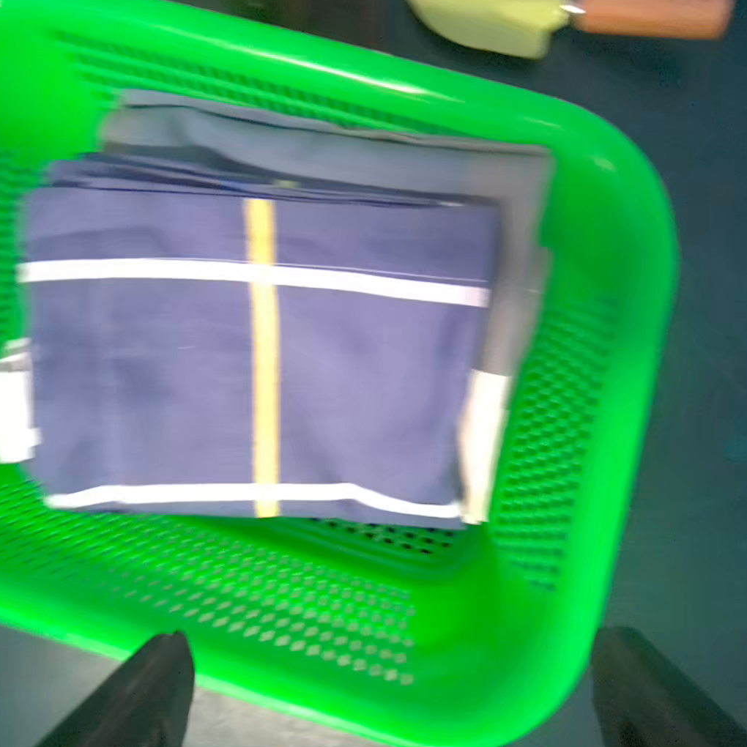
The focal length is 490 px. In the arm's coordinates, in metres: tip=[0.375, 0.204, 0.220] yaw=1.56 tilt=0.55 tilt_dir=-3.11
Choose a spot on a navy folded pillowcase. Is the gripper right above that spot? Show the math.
Navy folded pillowcase: at (259, 353)
Where the gripper would land: (391, 517)
Offset right in the image ≈ -0.063 m
Offset up in the image ≈ 0.082 m
Image right, in the arm's axes = (cos(yaw), sin(yaw)) = (cos(1.56), sin(1.56)) = (0.011, 1.000)
Image up, in the arm's axes = (-sin(yaw), cos(yaw)) = (-1.000, 0.011)
Move = offset right * image right + offset up * image up = -0.063 * (0.011, 1.000) + 0.082 * (-1.000, 0.011) = (-0.083, -0.062) m
Goal = tip + move = (0.375, 0.204) + (-0.083, -0.062) = (0.292, 0.142) m
Length of the move = sqrt((-0.083)^2 + (-0.062)^2) = 0.104 m
Lined up (within 0.02 m)? 0.104 >= 0.02, so no
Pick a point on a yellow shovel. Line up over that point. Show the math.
Yellow shovel: at (486, 5)
Where the gripper would land: (391, 517)
Offset right in the image ≈ 0.059 m
Offset up in the image ≈ 0.306 m
Image right, in the arm's axes = (cos(yaw), sin(yaw)) = (cos(1.56), sin(1.56)) = (0.011, 1.000)
Image up, in the arm's axes = (-sin(yaw), cos(yaw)) = (-1.000, 0.011)
Move = offset right * image right + offset up * image up = 0.059 * (0.011, 1.000) + 0.306 * (-1.000, 0.011) = (-0.305, 0.062) m
Goal = tip + move = (0.375, 0.204) + (-0.305, 0.062) = (0.070, 0.266) m
Length of the move = sqrt((-0.305)^2 + 0.062^2) = 0.311 m
Lined up before moving (within 0.02 m)? 0.311 >= 0.02, so no
